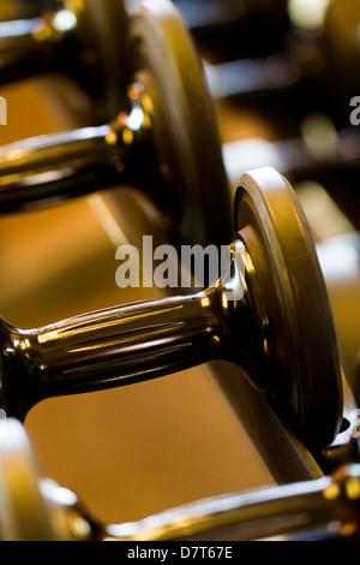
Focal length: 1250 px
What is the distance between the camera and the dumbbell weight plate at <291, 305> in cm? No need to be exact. 55
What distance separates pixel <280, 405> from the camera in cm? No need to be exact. 59
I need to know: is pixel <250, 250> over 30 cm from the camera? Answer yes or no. Yes
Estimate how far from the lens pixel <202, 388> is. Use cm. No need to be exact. 63
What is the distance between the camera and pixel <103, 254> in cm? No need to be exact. 71
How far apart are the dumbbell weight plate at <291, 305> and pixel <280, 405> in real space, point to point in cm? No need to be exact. 7
